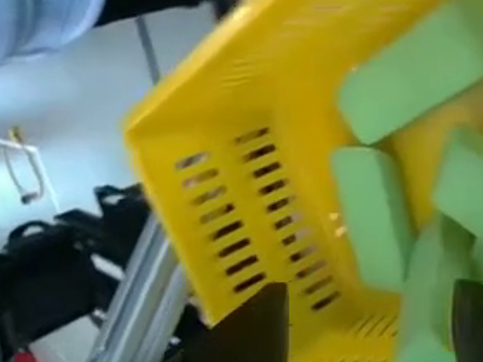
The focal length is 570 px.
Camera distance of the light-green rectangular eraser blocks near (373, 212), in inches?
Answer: Approximately 7.3 in.
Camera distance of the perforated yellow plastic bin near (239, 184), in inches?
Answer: Approximately 8.3 in.
